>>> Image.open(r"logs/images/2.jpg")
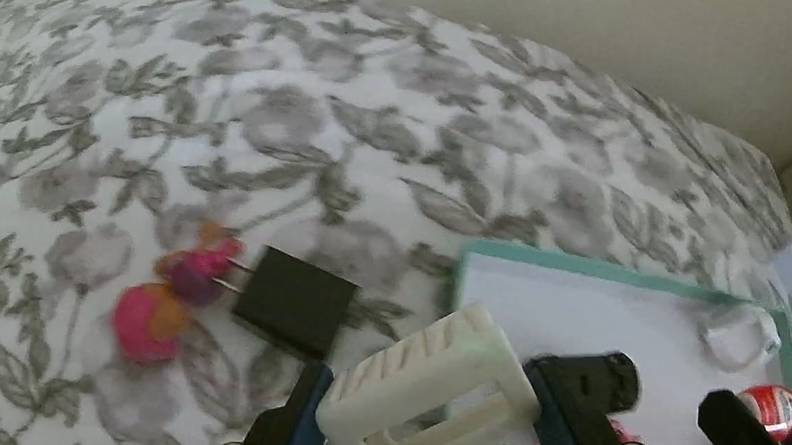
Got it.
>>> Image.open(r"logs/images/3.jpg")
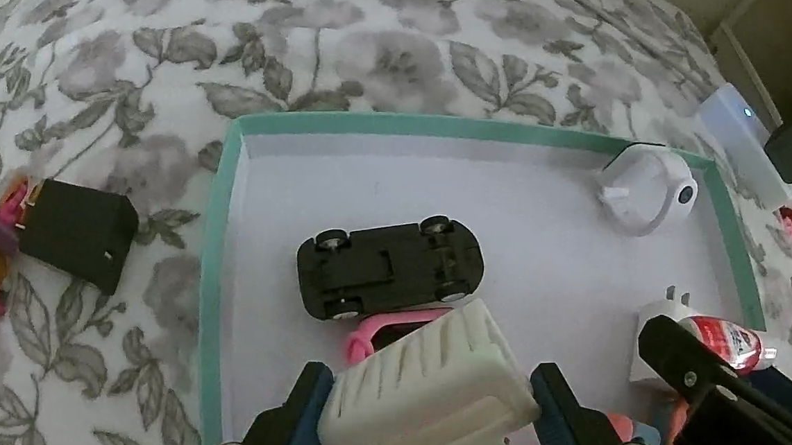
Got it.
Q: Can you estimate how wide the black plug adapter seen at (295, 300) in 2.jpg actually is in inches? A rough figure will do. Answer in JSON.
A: {"estimate_in": 2}
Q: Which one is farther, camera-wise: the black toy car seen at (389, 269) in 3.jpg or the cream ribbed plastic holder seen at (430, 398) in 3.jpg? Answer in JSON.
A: {"estimate": "black toy car"}
